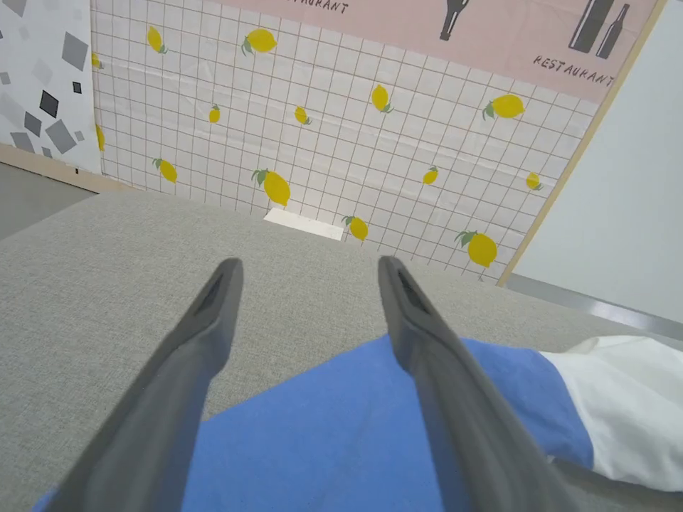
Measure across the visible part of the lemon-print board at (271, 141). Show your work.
Real size ≈ 126.8 cm
Edge pixels: (104, 141), (578, 141)
Apparent size = 578 - 104 = 474 px
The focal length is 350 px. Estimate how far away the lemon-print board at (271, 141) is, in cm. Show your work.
Distance = focal length * real size / apparent size = 350 * 126.8 / 474 = 93.6 cm
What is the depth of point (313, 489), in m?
0.208
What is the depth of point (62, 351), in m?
0.260
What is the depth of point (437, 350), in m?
0.081
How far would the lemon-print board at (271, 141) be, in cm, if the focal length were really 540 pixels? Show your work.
Distance = focal length * real size / apparent size = 540 * 126.8 / 474 = 144.5 cm
